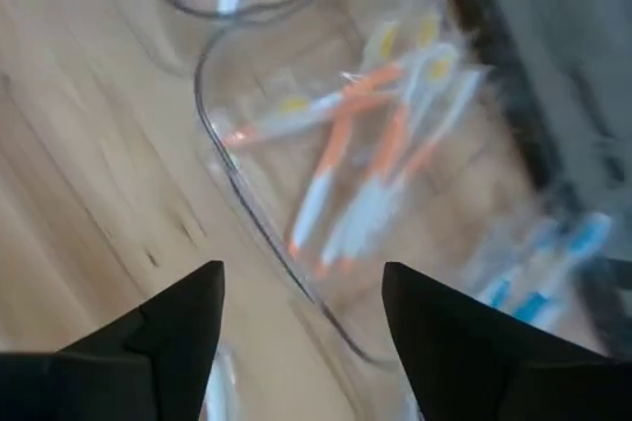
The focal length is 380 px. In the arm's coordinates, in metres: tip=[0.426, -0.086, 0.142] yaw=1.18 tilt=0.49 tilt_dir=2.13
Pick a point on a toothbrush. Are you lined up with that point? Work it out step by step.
Toothbrush: at (586, 240)
Going straight down, the gripper lands at: (215, 247)
Gap right in the image: about 0.224 m
Gap up in the image: about 0.006 m
Image right, in the arm's axes = (cos(yaw), sin(yaw)) = (cos(1.18), sin(1.18)) = (0.381, 0.925)
Image up, in the arm's axes = (-sin(yaw), cos(yaw)) = (-0.925, 0.381)
Move = gap right * image right + gap up * image up = 0.224 * (0.381, 0.925) + 0.006 * (-0.925, 0.381) = (0.080, 0.209) m
Target = tip + move = (0.426, -0.086) + (0.080, 0.209) = (0.506, 0.123) m
Length of the move = sqrt(0.080^2 + 0.209^2) = 0.224 m
Lined up (within 0.02 m)? 0.224 >= 0.02, so no
